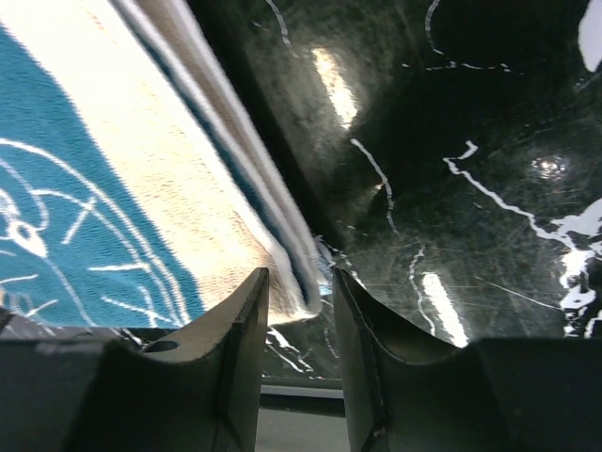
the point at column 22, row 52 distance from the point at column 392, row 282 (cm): 17.3
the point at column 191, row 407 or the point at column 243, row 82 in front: point at column 191, row 407
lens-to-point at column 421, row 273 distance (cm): 15.3
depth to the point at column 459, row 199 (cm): 12.7
